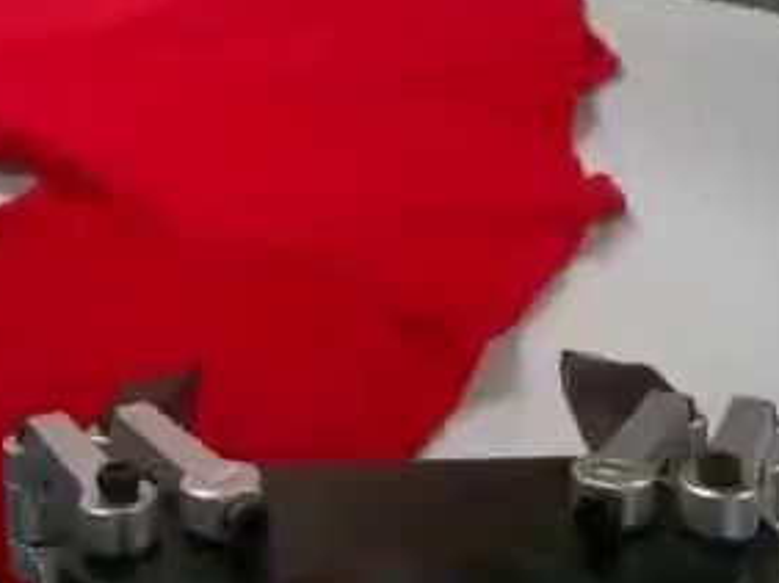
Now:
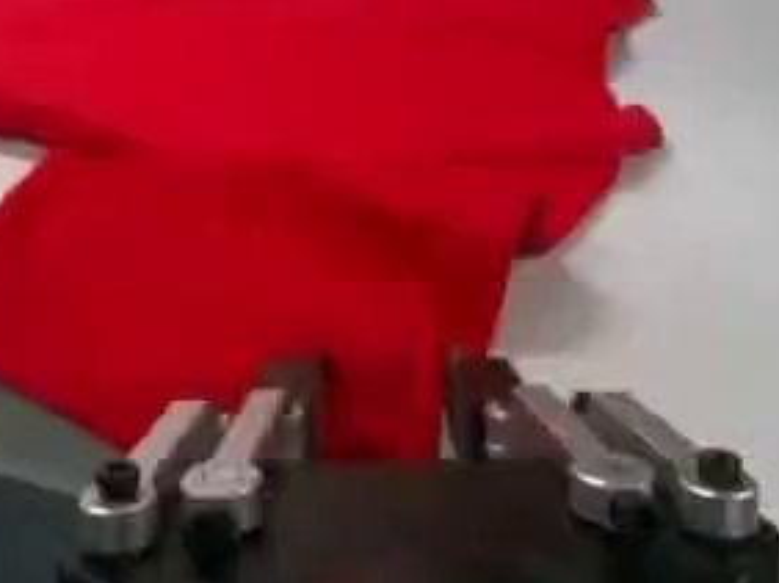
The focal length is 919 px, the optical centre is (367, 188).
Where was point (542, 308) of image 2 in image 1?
[497, 386]
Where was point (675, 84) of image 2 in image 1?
[635, 149]
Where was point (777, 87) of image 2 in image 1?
[738, 159]
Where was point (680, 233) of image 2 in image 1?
[635, 307]
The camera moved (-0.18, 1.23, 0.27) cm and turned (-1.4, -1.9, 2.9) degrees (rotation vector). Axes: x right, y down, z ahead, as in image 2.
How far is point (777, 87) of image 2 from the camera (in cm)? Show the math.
Same point in image 1: (738, 159)
Lens distortion: small
With the camera's turn undone = (738, 159) rotated by (1.4, 1.9, -2.9) degrees = (772, 116)
Parallax in y = 116 - 87 = 29 px
Pixels from centre = 116 - 188 = -72 px
Depth = (focal length * move down - pixels from centre * move ahead) / parallax = (919 * 1.23 - (-72) * 0.27) / 29 = (1130.37 - (-19.44)) / 29 = 1149.81 / 29 = 39.6 cm
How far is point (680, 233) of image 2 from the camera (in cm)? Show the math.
Same point in image 1: (635, 307)
Lens distortion: small
With the camera's turn undone = (635, 307) rotated by (1.4, 1.9, -2.9) degrees = (673, 271)
Parallax in y = 271 - 233 = 38 px
Pixels from centre = 271 - 188 = 83 px
Depth = (focal length * move down - pixels from centre * move ahead) / parallax = (919 * 1.23 - 83 * 0.27) / 38 = (1130.37 - 22.41) / 38 = 1107.96 / 38 = 29.2 cm
